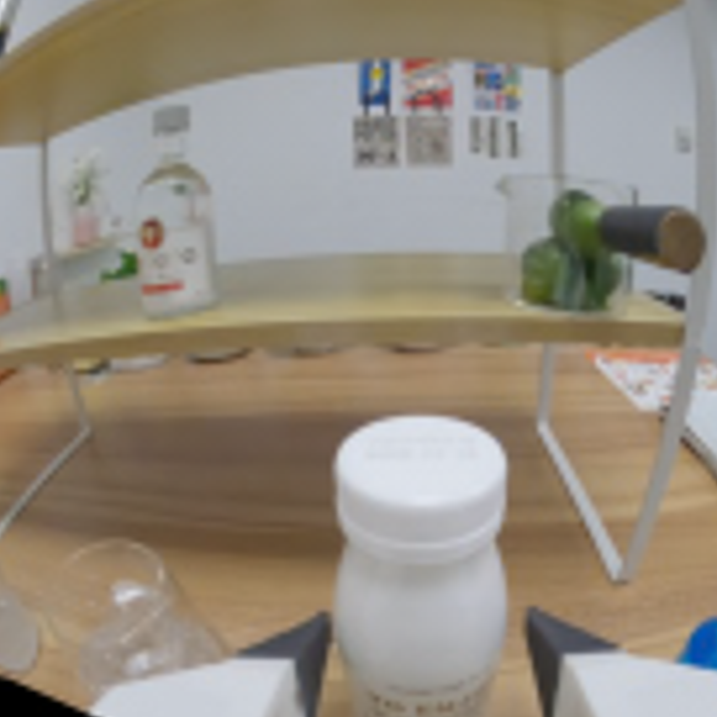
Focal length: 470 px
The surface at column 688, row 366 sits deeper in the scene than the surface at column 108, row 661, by 1.6 inches.
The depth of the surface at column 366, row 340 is 6.9 inches.
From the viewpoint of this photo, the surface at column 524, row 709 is 6.0 inches away.
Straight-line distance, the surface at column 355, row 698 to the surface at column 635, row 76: 94.9 inches.
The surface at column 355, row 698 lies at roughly 4.5 inches from the camera.
